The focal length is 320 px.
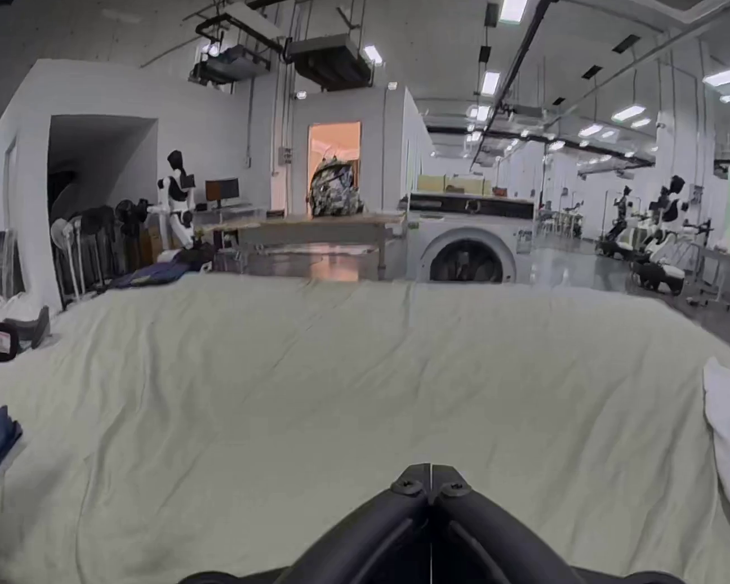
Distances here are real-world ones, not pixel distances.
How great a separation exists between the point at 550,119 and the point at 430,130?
3012mm

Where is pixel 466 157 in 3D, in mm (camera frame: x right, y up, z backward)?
(2310, 3328, -7117)

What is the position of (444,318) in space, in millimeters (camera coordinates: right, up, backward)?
(167, -55, -662)

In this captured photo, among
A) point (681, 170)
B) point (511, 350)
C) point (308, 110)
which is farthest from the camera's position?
point (308, 110)

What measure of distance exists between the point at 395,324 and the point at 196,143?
5892 millimetres

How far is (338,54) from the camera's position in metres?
4.473

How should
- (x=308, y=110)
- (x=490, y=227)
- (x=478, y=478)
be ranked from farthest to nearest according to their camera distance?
(x=308, y=110)
(x=490, y=227)
(x=478, y=478)

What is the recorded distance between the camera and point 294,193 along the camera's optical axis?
6616 mm

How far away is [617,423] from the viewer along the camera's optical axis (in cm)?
29.3

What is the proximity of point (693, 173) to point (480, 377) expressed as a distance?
708.0 centimetres

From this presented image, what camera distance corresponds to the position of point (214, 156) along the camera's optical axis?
535.0cm

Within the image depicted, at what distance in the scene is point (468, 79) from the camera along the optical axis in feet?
21.365

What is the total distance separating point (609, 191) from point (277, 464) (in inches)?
305.37

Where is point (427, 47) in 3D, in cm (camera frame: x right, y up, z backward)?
(115.4, 601.4, -630.9)

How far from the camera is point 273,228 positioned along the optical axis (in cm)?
145.8

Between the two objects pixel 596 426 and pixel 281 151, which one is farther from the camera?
pixel 281 151

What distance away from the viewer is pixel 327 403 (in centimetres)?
40.6

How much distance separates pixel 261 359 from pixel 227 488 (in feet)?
0.886

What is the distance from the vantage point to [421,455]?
0.308 m

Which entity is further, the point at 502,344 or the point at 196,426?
the point at 502,344

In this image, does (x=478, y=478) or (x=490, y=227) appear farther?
(x=490, y=227)

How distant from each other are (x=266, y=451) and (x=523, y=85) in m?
8.816

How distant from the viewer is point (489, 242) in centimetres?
137.2
